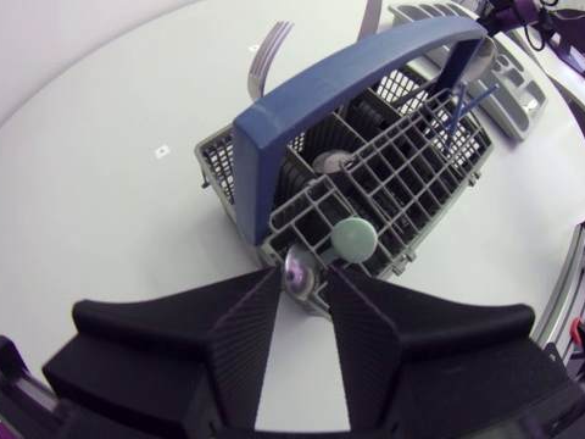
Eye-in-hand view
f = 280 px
point (x=157, y=85) camera distance:
35.2 centimetres
est. distance point (x=141, y=40) to point (x=284, y=107):
52.8 centimetres
estimated depth of point (x=116, y=101):
34.0 centimetres
point (x=157, y=85) / point (x=407, y=167) distance:
37.6 centimetres
